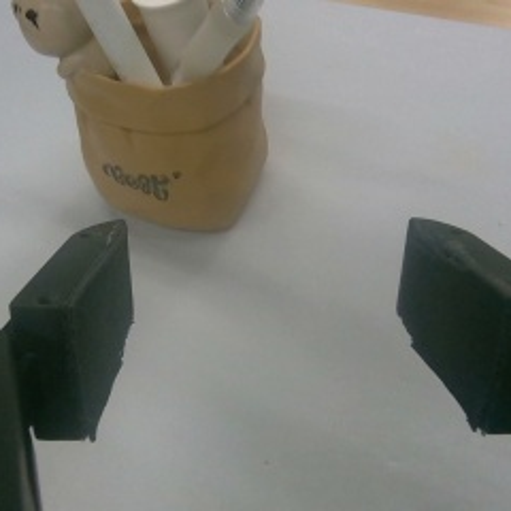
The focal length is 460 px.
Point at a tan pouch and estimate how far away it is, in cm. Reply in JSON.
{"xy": [173, 139], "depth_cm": 17.0}
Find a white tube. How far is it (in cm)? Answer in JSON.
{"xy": [226, 26], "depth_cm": 13.8}
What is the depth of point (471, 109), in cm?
25.3
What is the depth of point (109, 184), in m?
0.204
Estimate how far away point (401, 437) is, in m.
0.154
